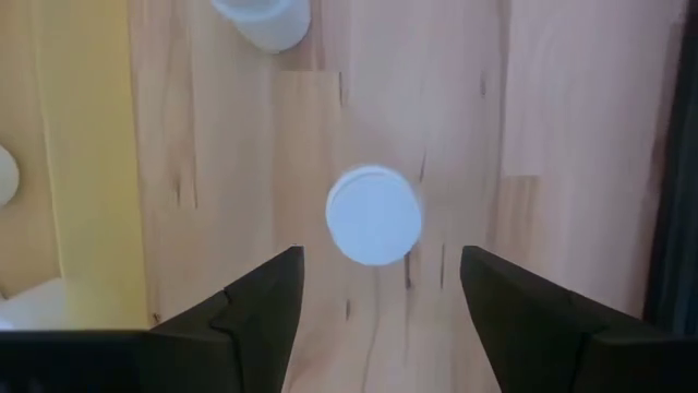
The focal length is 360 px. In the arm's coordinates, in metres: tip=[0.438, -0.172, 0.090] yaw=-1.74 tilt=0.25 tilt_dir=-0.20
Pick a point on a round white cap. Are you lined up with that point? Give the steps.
Round white cap: pixel (373, 215)
Where the gripper would land: (378, 240)
Gap right in the picture ~ -0.002 m
Gap up in the picture ~ 0.009 m
Picture right, in the arm's axes = (cos(yaw), sin(yaw)) = (cos(-1.74), sin(-1.74)) = (-0.168, -0.986)
Picture up, in the arm's axes = (-sin(yaw), cos(yaw)) = (0.986, -0.168)
Move = gap right * picture right + gap up * picture up = -0.002 * (-0.168, -0.986) + 0.009 * (0.986, -0.168) = (0.009, 0.000) m
Target = tip + move = (0.438, -0.172) + (0.009, 0.000) = (0.447, -0.172) m
Length of the move = sqrt(0.009**2 + 0.000**2) = 0.009 m
Lined up (within 0.02 m)? 0.009 < 0.02, so yes
